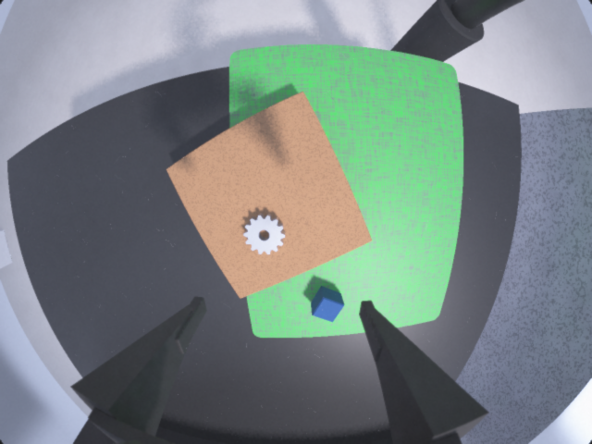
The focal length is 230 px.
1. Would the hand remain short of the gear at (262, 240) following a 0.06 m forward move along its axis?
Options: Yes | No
Yes
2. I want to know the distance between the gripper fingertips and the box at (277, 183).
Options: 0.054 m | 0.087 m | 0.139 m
0.139 m
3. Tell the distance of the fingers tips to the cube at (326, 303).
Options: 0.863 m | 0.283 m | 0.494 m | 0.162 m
0.162 m
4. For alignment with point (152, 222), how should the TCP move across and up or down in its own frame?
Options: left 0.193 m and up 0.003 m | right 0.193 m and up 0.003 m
left 0.193 m and up 0.003 m
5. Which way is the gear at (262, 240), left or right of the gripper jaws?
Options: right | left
left
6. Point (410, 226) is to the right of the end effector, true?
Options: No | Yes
Yes
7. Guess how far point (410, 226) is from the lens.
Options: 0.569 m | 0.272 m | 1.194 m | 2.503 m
0.272 m
